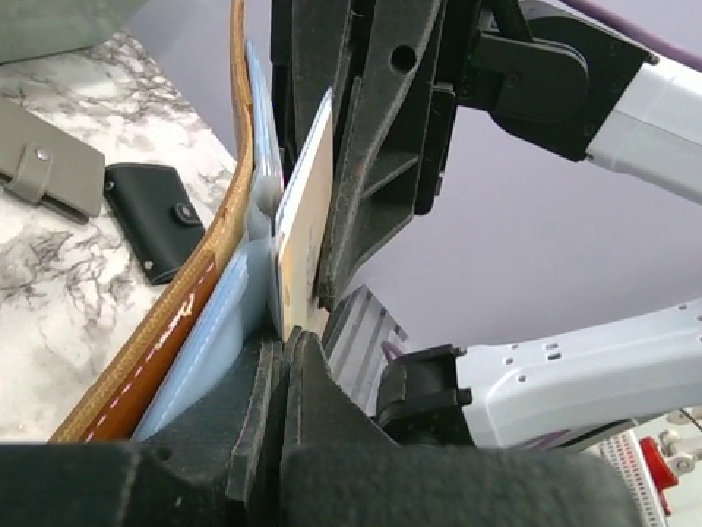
1. What left-right shift would put the TCP in line with the grey snap wallet? Measure in centimeters.
Left 20.1 centimeters
2. Is the grey snap wallet still farther away than 40 centimeters along the line the tool tip is pointing? Reply YES or NO.
NO
3. Find the left/right offset of the tan credit card relative to the tips of the gripper. Measure in centimeters.
Right 0.4 centimeters
4. I'd like the distance from the camera to the tan credit card. Measure in centimeters.
12.4 centimeters
